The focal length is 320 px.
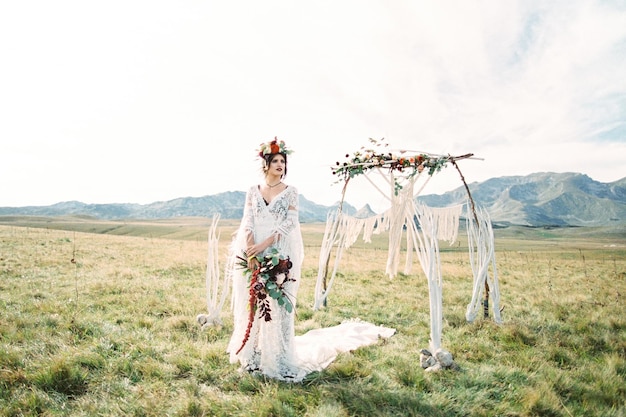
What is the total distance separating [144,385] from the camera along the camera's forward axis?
3.90m

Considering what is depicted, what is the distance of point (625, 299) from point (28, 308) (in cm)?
1473

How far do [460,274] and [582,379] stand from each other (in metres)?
9.48

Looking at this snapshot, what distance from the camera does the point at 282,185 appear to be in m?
4.72

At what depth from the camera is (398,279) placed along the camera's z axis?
11508mm

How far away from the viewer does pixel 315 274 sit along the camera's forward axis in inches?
493

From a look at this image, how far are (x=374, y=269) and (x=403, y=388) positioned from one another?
10201mm

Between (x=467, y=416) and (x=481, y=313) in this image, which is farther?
(x=481, y=313)

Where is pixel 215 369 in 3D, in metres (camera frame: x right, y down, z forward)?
(-1.35, 2.23, 4.37)

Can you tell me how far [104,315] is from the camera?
21.4ft

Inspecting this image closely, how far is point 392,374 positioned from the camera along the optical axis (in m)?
4.29

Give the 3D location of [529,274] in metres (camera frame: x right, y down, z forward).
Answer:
(9.75, 2.97, 14.22)

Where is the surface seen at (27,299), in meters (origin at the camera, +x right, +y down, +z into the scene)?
(-6.65, 2.12, 7.36)

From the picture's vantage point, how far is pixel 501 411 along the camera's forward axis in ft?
11.4

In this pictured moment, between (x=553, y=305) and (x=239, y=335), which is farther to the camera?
(x=553, y=305)

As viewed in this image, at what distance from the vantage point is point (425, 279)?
11320 millimetres

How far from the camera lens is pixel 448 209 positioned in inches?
352

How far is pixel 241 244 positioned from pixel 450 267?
13878mm

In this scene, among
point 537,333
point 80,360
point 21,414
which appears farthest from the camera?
point 537,333

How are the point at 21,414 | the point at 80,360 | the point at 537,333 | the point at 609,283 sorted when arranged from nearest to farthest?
the point at 21,414 → the point at 80,360 → the point at 537,333 → the point at 609,283

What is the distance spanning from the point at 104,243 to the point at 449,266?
22872mm

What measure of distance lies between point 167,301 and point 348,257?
13560mm
